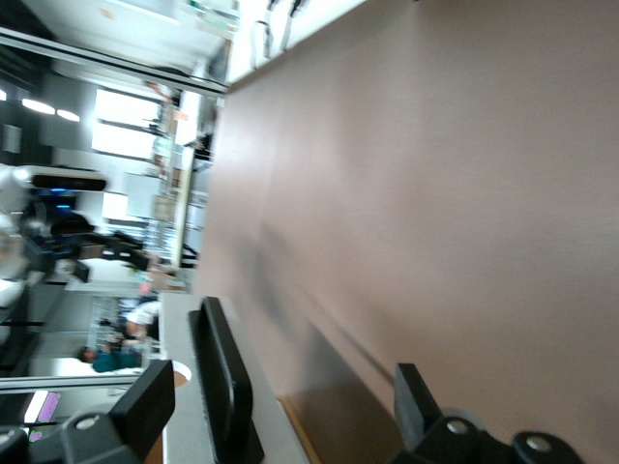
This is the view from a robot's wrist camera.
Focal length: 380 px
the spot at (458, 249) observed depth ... 27 centimetres
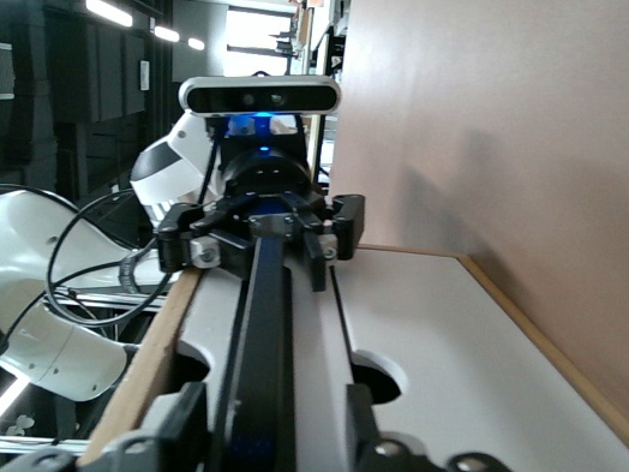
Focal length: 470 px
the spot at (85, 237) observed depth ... 53 centimetres
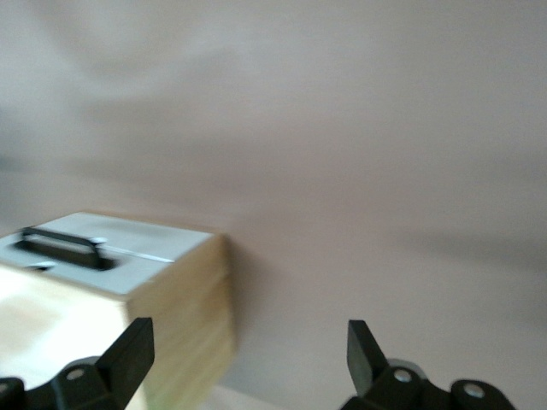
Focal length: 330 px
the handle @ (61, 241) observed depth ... 47 centimetres
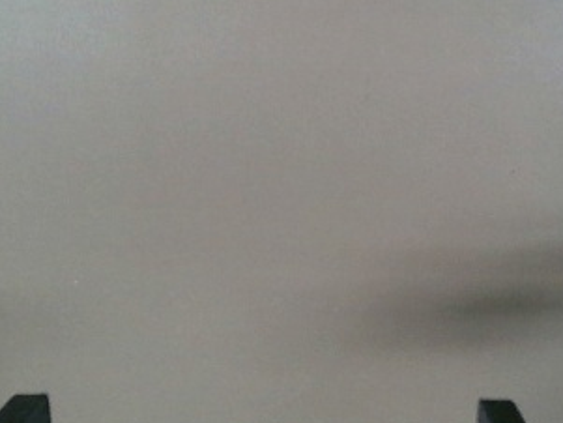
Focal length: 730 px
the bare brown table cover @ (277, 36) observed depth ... 55 centimetres
